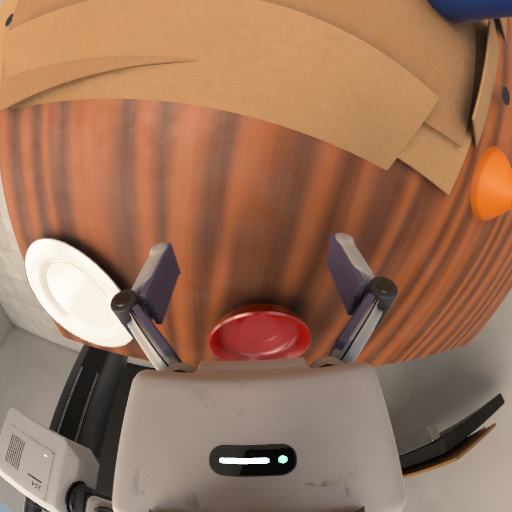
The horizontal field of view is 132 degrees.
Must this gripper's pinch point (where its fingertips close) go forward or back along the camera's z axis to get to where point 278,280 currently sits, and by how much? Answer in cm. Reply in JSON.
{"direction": "forward", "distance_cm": 7.8}

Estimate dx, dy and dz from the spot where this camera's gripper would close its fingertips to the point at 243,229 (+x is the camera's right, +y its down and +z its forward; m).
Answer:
(-0.008, -0.020, 0.047)

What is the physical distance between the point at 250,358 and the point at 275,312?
101mm

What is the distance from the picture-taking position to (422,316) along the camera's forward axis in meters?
0.272

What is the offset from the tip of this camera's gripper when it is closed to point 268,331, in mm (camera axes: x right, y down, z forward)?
(17, 89, 110)

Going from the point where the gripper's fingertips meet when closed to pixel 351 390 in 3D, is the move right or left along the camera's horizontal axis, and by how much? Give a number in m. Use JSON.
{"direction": "right", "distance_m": 0.027}

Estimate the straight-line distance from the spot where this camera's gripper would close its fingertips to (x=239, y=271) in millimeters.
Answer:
73

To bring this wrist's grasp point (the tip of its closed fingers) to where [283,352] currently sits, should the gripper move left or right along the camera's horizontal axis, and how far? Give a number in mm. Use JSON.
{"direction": "right", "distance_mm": 36}

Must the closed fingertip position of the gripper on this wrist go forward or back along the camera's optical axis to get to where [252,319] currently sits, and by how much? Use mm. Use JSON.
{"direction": "forward", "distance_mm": 97}

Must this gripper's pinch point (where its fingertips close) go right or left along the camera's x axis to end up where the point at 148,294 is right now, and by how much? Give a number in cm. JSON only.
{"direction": "left", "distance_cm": 4.9}

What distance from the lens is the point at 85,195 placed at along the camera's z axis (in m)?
0.155

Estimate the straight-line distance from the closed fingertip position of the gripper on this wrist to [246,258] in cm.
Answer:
6.3

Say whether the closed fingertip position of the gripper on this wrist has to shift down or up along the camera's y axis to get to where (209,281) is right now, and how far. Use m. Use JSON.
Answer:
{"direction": "down", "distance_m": 0.027}

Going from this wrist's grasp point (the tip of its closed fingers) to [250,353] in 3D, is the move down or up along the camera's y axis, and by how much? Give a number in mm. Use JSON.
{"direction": "down", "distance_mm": 124}

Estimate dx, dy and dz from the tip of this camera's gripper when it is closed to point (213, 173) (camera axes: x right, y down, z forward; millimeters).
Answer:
(-29, -60, 20)

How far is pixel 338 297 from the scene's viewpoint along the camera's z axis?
232mm

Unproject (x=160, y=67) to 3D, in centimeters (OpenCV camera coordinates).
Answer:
(-6.4, -12.6, 10.1)

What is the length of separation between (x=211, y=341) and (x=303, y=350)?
0.339ft

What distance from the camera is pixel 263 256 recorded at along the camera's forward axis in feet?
0.651

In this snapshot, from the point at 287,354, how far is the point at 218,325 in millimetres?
103
